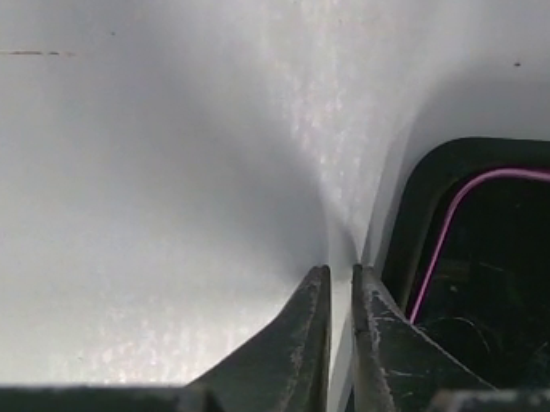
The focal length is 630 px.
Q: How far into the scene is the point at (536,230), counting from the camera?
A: Around 13.8 centimeters.
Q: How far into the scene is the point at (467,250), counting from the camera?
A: Around 13.8 centimeters.
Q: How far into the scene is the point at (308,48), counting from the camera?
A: Around 12.0 centimeters.
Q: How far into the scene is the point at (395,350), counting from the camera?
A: Around 9.1 centimeters.
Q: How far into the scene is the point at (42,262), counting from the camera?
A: Around 13.0 centimeters.
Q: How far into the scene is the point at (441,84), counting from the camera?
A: Around 13.1 centimeters.
